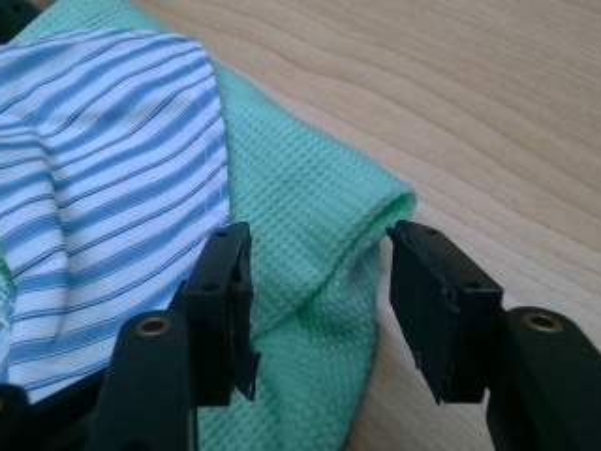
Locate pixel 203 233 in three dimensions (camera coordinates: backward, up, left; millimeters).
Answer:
(-101, -2, 24)

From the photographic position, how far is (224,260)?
77 mm

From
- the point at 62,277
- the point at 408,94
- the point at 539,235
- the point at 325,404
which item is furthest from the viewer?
the point at 408,94

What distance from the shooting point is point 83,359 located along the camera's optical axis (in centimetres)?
8.9

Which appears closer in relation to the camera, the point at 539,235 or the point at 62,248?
the point at 62,248

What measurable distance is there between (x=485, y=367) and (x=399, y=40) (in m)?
0.149

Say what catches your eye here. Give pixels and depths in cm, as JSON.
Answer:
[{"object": "striped cloth", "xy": [76, 158], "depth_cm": 12.3}, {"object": "green cloth", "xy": [331, 233], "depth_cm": 9.5}]

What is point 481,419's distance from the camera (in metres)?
0.107

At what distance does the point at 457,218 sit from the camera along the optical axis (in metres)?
0.135

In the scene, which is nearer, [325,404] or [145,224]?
[325,404]

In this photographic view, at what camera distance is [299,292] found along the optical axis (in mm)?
95

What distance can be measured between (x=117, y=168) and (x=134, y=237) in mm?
25

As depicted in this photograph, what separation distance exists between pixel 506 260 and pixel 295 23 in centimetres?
13.3

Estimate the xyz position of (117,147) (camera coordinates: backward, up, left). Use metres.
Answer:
(-0.131, 0.026, 0.060)

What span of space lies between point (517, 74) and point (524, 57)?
0.037ft

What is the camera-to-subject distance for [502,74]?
0.166 m

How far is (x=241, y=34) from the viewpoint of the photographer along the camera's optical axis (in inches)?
7.06

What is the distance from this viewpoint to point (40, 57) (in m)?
0.135
